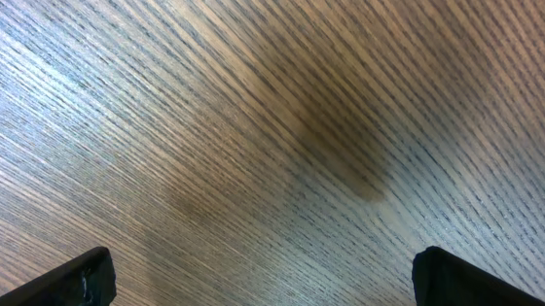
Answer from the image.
Q1. Along the viewing direction, how far away is the spot at pixel x=333, y=18?
A) 14.3 cm
B) 5.3 cm
C) 8.7 cm
A1. C

Q2. Measure the spot at pixel x=22, y=170 to the spot at pixel x=333, y=18, straight line.
A) 11.6 cm
B) 6.8 cm
A2. A

Q3. Kindly provide the distance between the spot at pixel x=114, y=78 and the spot at pixel x=14, y=238.
A) 30.4 cm
B) 16.0 cm
C) 8.4 cm
A3. C

Q4. If I'm looking through this camera, how far away is the spot at pixel x=14, y=238?
A) 18.6 cm
B) 12.4 cm
A4. B

Q5. What distance is there between the spot at pixel x=524, y=303 and the spot at pixel x=314, y=78?
A) 12.9 cm
B) 7.1 cm
A5. B

Q6. How far back from the lens is the spot at pixel x=314, y=78?
A) 9.4 cm
B) 17.3 cm
C) 59.1 cm
D) 32.0 cm
A6. A

Q7. Need to know the nearer one: the spot at pixel x=524, y=303 or the spot at pixel x=297, y=176.
A) the spot at pixel x=524, y=303
B) the spot at pixel x=297, y=176
A7. A

Q8. Estimate depth: the spot at pixel x=114, y=78.
A) 6.5 cm
B) 13.9 cm
C) 4.5 cm
D) 9.5 cm
A8. D

